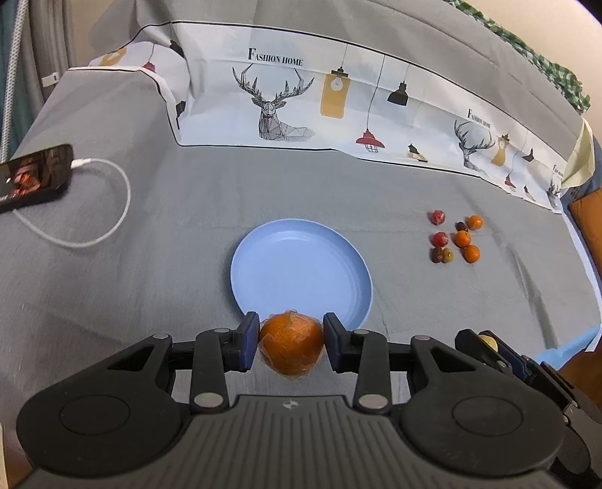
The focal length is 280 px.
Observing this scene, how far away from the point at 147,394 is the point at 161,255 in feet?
1.099

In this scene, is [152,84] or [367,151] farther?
[367,151]

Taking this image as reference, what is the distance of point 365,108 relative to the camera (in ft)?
2.051

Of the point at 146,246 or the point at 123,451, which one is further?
the point at 146,246

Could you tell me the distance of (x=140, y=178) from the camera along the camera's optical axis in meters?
0.346

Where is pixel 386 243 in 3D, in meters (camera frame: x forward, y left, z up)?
(0.478, -0.165, 0.013)

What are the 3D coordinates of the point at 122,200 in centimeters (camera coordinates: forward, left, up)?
(27.7, 19.7, 5.8)

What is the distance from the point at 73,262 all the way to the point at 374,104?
699mm

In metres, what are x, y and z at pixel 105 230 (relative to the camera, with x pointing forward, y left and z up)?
(0.248, 0.199, 0.021)

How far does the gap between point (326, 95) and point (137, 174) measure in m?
0.477

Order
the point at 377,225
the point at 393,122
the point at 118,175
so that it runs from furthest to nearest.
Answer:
the point at 393,122, the point at 377,225, the point at 118,175

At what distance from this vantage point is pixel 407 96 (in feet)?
1.962

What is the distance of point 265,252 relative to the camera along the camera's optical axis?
400 millimetres

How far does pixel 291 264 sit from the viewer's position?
403mm

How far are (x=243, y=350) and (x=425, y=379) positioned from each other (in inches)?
2.46

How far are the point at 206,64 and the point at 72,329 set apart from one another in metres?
0.547

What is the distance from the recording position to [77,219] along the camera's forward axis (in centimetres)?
21.8

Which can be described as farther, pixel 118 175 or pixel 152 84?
pixel 152 84

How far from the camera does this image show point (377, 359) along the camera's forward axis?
80 millimetres

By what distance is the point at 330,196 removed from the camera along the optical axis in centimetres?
50.8

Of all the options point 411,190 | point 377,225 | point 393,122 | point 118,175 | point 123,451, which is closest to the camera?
point 123,451

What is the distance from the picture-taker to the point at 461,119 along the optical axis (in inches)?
25.11

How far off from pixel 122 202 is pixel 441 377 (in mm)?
332
